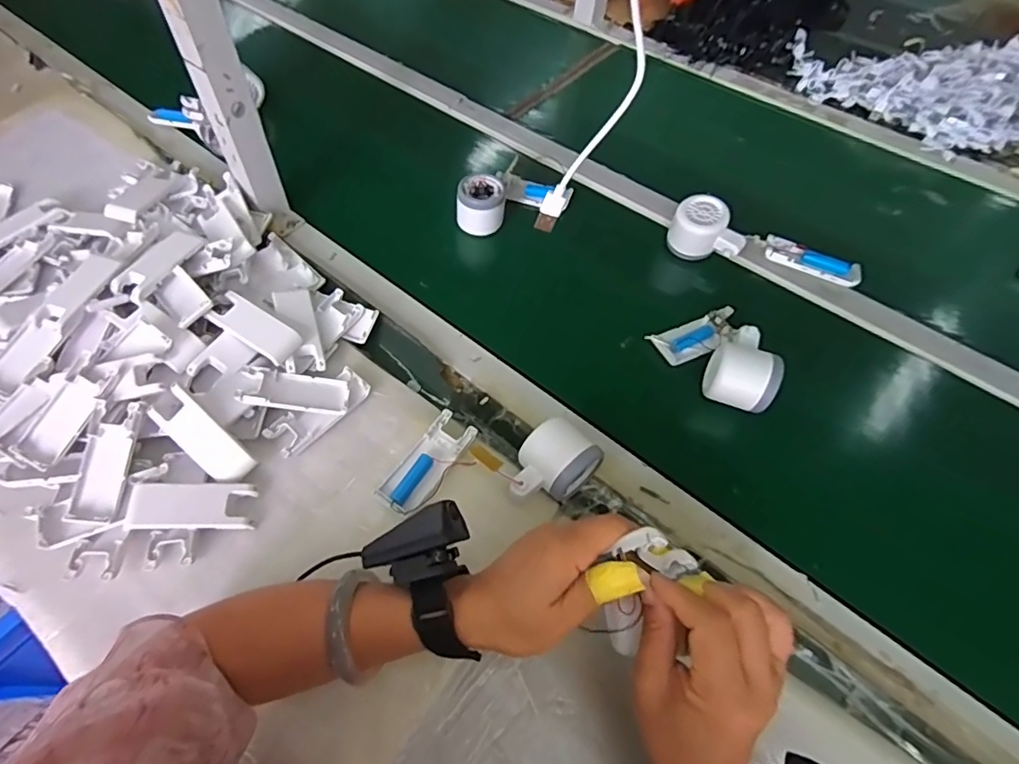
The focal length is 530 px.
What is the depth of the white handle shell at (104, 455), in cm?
46.3
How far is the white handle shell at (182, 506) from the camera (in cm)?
45.6
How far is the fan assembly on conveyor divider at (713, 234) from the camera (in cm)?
61.5
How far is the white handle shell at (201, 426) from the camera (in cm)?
48.2
